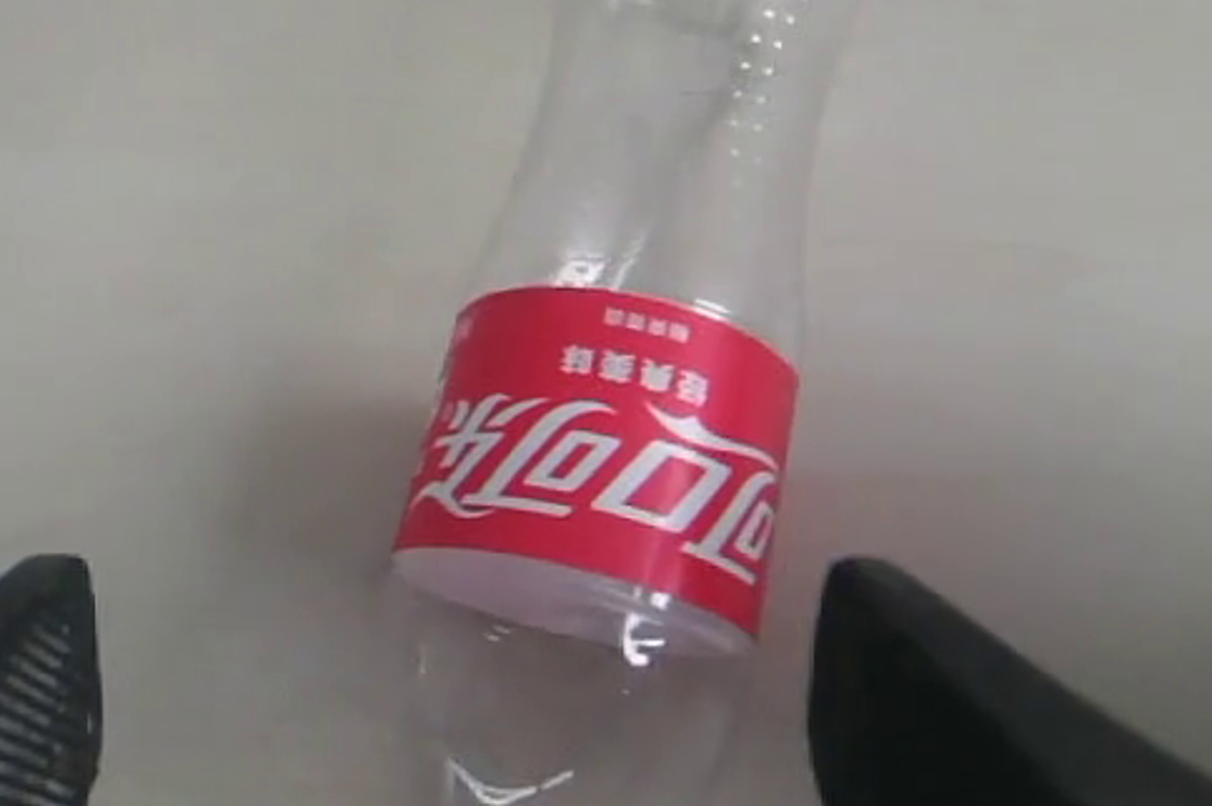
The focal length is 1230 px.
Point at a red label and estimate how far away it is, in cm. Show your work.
Position in the image: (609, 434)
Opposite edges: (439, 403), (780, 483)
Size in the image = sqrt((780 - 439)^2 + (483 - 403)^2) = 350 px
Physical size ≈ 5.8 cm
Depth = focal length * physical size / size in the image = 1230 * 5.8 / 350 = 20.4 cm
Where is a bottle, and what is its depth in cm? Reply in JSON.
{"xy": [587, 526], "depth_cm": 18.6}
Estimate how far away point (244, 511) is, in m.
0.26
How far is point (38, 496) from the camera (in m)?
0.28
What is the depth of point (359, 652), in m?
0.25
